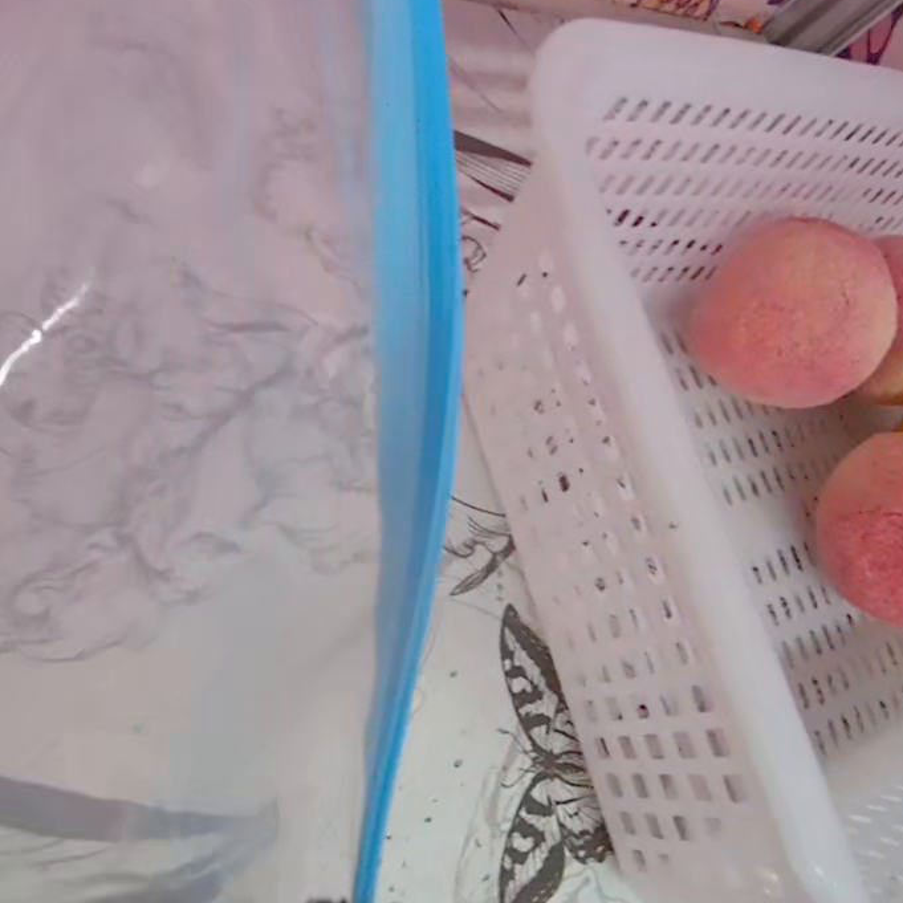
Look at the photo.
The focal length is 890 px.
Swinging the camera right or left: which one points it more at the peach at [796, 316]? right
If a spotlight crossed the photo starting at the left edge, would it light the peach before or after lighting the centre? after
